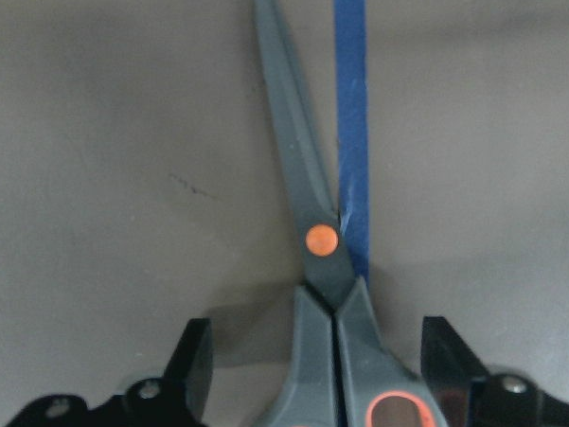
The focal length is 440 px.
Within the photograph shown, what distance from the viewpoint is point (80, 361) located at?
0.478 ft

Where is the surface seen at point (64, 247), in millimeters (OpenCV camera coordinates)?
(-71, 11, 141)

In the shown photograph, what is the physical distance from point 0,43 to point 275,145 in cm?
9.0

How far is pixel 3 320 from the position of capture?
0.467 feet

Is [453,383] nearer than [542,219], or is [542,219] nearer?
[453,383]

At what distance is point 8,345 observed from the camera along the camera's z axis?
0.471 feet

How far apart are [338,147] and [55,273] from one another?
101mm

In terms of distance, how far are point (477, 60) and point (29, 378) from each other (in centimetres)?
18.2

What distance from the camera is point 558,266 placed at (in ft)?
0.505

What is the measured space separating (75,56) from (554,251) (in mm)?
172

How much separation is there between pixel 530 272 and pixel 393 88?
0.080 metres

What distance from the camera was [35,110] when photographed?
136 mm

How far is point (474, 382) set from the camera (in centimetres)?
11.5

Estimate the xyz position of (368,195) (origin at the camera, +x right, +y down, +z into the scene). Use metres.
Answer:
(0.028, -0.006, 0.146)

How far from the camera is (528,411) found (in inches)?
3.88

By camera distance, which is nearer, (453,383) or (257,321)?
(453,383)

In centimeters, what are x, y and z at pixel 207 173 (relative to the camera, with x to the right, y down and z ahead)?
(-2.5, -1.3, 14.2)

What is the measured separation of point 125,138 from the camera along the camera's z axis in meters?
0.139

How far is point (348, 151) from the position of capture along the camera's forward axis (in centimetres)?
14.4

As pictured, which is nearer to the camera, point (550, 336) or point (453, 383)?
point (453, 383)
